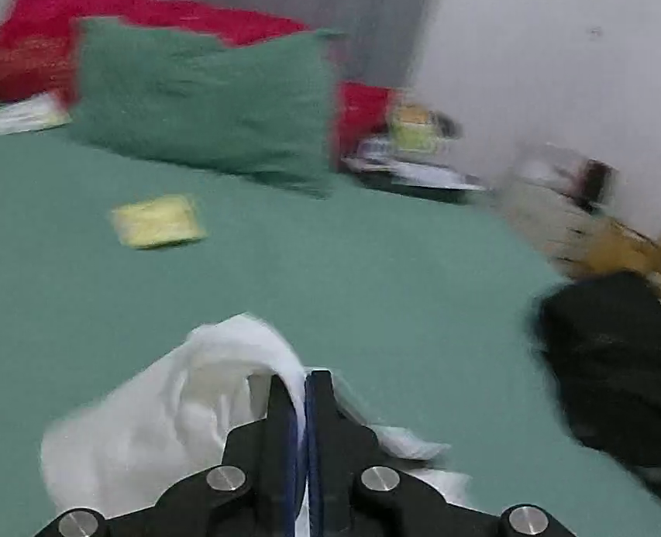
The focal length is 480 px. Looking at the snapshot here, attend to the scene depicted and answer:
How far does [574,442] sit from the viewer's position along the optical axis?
1.617 ft

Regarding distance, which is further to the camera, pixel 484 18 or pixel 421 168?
pixel 484 18

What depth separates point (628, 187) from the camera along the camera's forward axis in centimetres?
215.5

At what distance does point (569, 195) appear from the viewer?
2133mm

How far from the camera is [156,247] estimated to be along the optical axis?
609mm

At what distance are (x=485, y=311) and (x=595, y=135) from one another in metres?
2.101

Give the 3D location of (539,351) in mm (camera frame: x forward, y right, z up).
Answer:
(664, 316, -125)

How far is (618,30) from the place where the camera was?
6.401ft

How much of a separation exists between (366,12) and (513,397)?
1.465 metres

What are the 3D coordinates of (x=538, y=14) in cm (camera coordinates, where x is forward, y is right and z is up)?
(178.9, 96.2, 113.2)

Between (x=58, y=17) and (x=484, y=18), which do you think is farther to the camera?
(x=484, y=18)

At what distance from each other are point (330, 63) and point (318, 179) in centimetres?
25.9

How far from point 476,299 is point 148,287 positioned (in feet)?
1.651

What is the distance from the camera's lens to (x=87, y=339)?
42.0 cm

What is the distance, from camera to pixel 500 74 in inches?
74.94

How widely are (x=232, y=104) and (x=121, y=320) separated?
60.8cm

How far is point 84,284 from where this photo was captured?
49.3cm

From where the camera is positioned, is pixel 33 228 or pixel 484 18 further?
pixel 484 18

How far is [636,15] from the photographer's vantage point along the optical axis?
6.296 ft

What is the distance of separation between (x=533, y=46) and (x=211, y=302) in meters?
2.000

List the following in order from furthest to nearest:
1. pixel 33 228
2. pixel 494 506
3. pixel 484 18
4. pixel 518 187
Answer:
1. pixel 518 187
2. pixel 484 18
3. pixel 33 228
4. pixel 494 506

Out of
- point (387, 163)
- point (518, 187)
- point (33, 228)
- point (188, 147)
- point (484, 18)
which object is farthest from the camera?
point (518, 187)

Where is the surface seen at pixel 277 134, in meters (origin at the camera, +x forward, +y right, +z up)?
(0.945, -0.106, 0.274)
